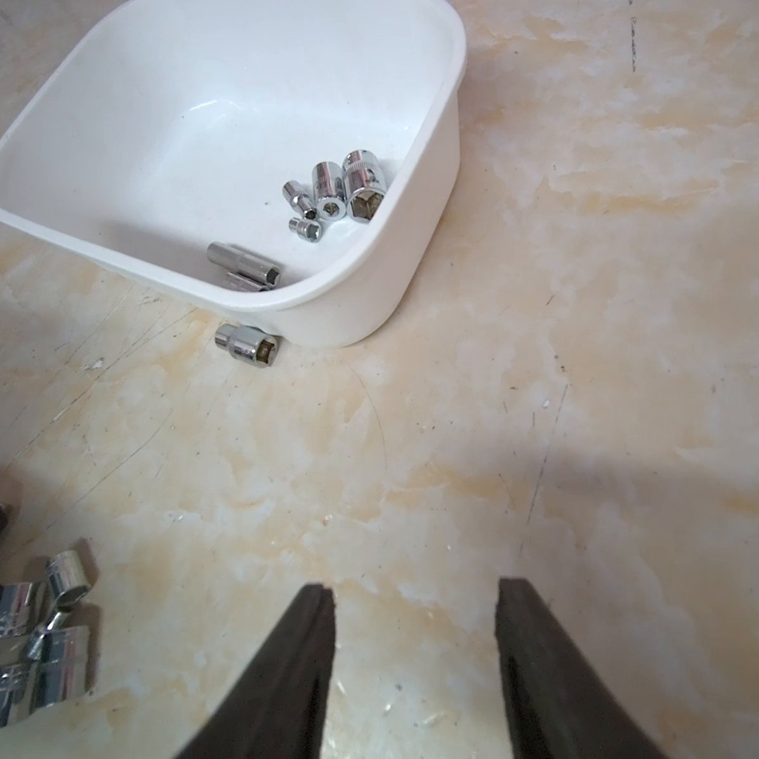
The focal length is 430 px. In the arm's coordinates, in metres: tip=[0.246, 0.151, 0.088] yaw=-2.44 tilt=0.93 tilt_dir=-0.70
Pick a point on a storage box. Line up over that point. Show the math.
Storage box: at (376, 310)
Where the gripper would land: (454, 608)
Error right in the picture ≈ -0.027 m
Error up in the picture ≈ 0.112 m
Picture right, in the arm's axes = (cos(yaw), sin(yaw)) = (cos(-2.44), sin(-2.44)) = (-0.764, -0.645)
Picture up, in the arm's axes = (-sin(yaw), cos(yaw)) = (0.645, -0.764)
Move = error right × picture right + error up × picture up = -0.027 × (-0.764, -0.645) + 0.112 × (0.645, -0.764) = (0.093, -0.068) m
New position = tip + move = (0.246, 0.151) + (0.093, -0.068) = (0.339, 0.083) m
Distance to move = √(0.093² + (-0.068)²) = 0.115 m
Lined up before moving (within 0.02 m)? 0.115 ≥ 0.02, so no
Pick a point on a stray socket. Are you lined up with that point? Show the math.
Stray socket: at (246, 343)
Where the gripper would land: (454, 608)
Error right in the picture ≈ -0.098 m
Error up in the picture ≈ 0.110 m
Picture right, in the arm's axes = (cos(yaw), sin(yaw)) = (cos(-2.44), sin(-2.44)) = (-0.764, -0.645)
Picture up, in the arm's axes = (-sin(yaw), cos(yaw)) = (0.645, -0.764)
Move = error right × picture right + error up × picture up = -0.098 × (-0.764, -0.645) + 0.110 × (0.645, -0.764) = (0.146, -0.021) m
New position = tip + move = (0.246, 0.151) + (0.146, -0.021) = (0.392, 0.130) m
Distance to move = √(0.146² + (-0.021)²) = 0.148 m
Lined up (within 0.02 m)? 0.148 ≥ 0.02, so no
